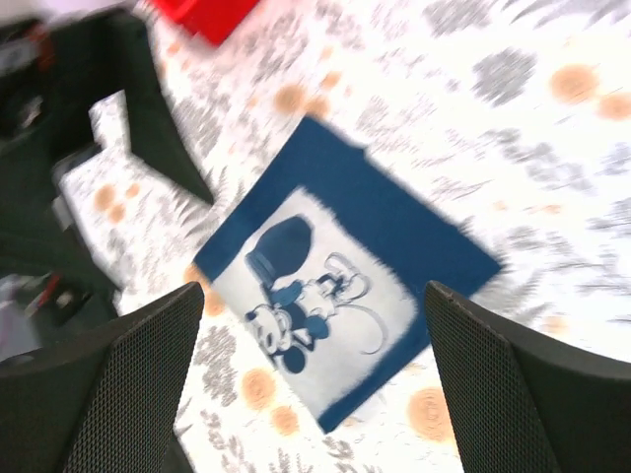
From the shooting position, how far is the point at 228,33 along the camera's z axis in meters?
0.523

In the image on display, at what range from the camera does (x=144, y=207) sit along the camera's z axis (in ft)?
1.687

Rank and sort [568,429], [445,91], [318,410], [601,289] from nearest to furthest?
[568,429] → [601,289] → [318,410] → [445,91]

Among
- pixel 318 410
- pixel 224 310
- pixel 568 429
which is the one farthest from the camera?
pixel 224 310

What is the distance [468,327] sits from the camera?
0.348ft

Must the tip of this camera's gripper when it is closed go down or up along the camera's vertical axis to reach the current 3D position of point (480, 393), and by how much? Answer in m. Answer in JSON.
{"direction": "down", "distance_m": 0.020}

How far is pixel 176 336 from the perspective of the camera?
0.121 metres

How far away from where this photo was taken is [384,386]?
0.345m

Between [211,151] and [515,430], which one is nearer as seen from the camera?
[515,430]

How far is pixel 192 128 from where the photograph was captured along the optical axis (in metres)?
0.512

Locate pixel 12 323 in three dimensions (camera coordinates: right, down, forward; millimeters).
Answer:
(-451, 123, 569)

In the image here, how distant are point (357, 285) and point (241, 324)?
0.463ft

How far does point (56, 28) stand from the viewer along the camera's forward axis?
202 mm

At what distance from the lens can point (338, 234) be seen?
370 mm

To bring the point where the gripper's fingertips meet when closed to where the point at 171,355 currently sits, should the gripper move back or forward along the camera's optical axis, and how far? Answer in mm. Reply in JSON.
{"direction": "back", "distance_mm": 32}

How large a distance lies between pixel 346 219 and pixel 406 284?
83 mm

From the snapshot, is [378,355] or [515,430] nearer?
[515,430]

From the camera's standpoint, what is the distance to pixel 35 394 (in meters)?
0.061

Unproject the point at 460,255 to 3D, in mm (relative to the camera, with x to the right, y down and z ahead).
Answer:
(121, 12, 324)

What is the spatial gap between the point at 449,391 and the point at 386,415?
0.242m

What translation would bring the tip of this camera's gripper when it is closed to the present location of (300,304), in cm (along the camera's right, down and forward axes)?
(-1.3, 4.1, 21.6)

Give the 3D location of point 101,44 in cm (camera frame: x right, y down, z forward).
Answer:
(-12.6, -11.5, 22.5)

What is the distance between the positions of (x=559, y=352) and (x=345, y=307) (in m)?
0.278

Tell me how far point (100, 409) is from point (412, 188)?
33.8 cm

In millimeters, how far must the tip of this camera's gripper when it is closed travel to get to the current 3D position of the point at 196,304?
43

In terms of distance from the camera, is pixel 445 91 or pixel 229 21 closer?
pixel 445 91
